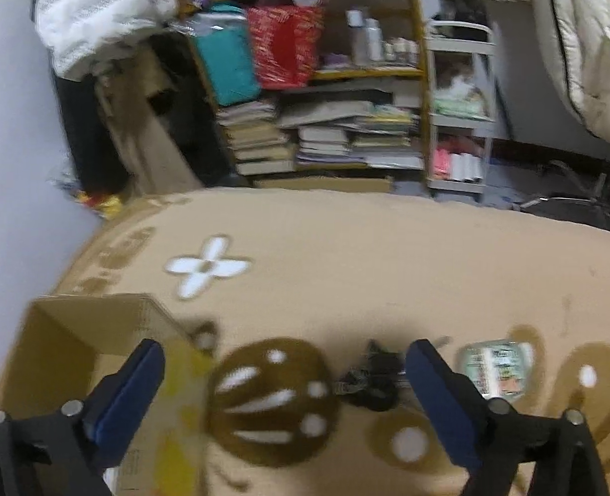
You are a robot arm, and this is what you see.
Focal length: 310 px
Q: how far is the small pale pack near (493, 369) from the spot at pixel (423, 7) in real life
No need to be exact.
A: 83 cm
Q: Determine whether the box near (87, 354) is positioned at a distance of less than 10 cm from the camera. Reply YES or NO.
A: NO
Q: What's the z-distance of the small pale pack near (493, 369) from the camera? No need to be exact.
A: 18 cm
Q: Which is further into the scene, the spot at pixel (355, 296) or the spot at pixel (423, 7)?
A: The spot at pixel (423, 7)
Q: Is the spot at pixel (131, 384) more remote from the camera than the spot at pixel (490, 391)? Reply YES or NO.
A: NO
